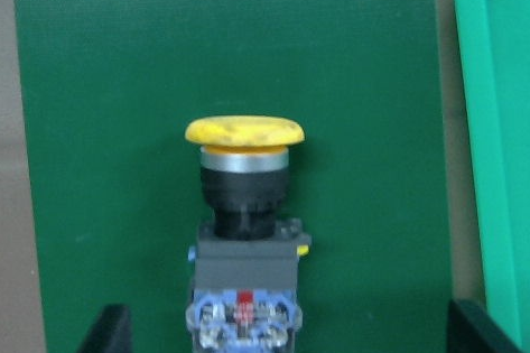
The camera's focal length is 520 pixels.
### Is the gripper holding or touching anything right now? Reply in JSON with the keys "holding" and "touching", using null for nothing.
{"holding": null, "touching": null}

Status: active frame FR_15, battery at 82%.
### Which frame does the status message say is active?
The active frame is FR_15.

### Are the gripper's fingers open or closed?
Open, spread wide apart

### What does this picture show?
A push-button switch with a yellow mushroom-shaped cap and a dark body lies on a green surface, with the dark tips of a gripper at the bottom corners.

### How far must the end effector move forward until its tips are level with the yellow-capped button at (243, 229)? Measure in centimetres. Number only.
0.8

